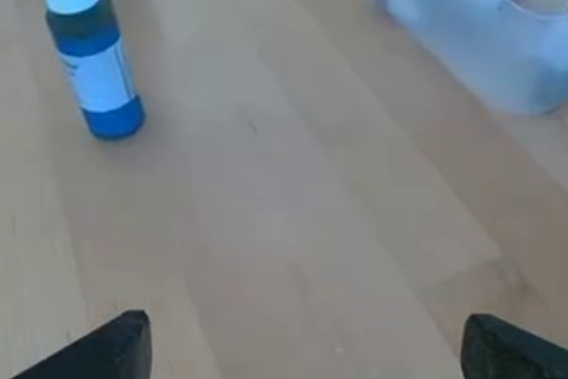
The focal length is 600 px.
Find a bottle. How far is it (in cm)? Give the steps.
Location: (79, 15)
Edge pixels: (52, 38), (115, 17)
Span in the image = √((115 - 52)² + (38 - 17)²) = 66 px
True span ≈ 3.4 cm
Distance from the camera = focal length · true span / span in the image = 600 · 3.4 / 66 = 30.9 cm
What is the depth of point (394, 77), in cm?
36.4
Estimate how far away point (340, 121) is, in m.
0.346
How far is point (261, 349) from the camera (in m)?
0.261
